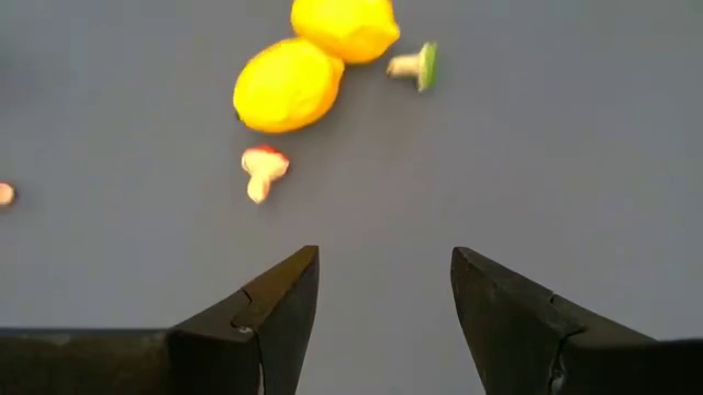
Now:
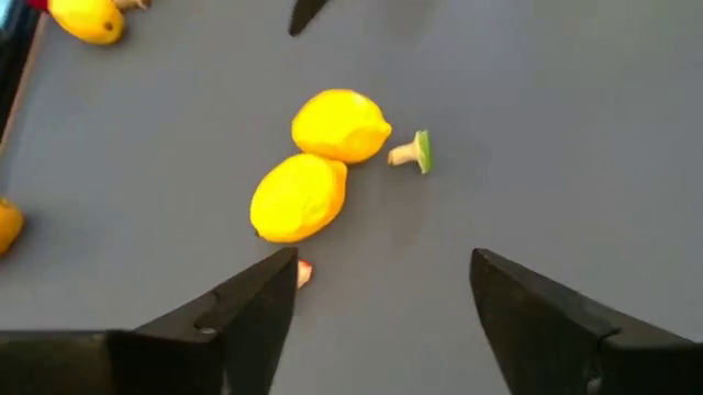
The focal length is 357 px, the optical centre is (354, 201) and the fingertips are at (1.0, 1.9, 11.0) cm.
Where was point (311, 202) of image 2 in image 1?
[300, 96]
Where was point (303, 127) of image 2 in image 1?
[305, 10]
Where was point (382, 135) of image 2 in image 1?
[388, 40]
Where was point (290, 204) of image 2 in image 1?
[278, 94]
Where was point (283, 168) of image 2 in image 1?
[276, 52]
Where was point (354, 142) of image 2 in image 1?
[357, 40]
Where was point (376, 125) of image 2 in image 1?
[384, 27]
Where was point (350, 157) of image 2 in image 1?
[350, 55]
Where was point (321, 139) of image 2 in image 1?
[322, 28]
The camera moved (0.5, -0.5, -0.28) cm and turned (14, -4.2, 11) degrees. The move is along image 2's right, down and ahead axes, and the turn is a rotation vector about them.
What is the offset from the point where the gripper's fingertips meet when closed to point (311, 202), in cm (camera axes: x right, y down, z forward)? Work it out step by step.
Same point in image 1: (300, 96)
Lens distortion: small
Corrected for the turn = (300, 96) rotated by (-14, 4.2, -11) degrees = (318, 195)
Shift in x = 318 − 311 = 7 px, too small to triangulate
Depth by eye ≈ 22.3 cm
Right of the camera = (x − centre x) × depth ÷ focal length = (311 − 354) × 22.3 ÷ 357 = -2.7 cm
Down from the camera = (y − centre y) × depth ÷ focal length = (202 − 201) × 22.3 ÷ 357 = 0.1 cm
Offset = (right, down, depth) − fingertips = (-2.7, 0.1, 22.3) − (1.0, 1.9, 11.0) = (-3.7, -1.8, 11.3) cm
If I closed now, would that point be between the fingertips? no
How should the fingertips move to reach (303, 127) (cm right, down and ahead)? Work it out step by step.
Same point in image 1: (305, 10)
Lens distortion: small
Corrected for the turn = (305, 10) rotated by (-14, 4.2, -11) degrees = (310, 121)
Shift in x = 310 − 303 = 7 px, too small to triangulate
Depth by eye ≈ 24.6 cm
Right of the camera = (x − centre x) × depth ÷ focal length = (303 − 354) × 24.6 ÷ 357 = -3.5 cm
Down from the camera = (y − centre y) × depth ÷ focal length = (127 − 201) × 24.6 ÷ 357 = -5.1 cm
Offset = (right, down, depth) − fingertips = (-3.5, -5.1, 24.6) − (1.0, 1.9, 11.0) = (-4.5, -7.0, 13.6) cm
If I closed now, would that point be between the fingertips? no
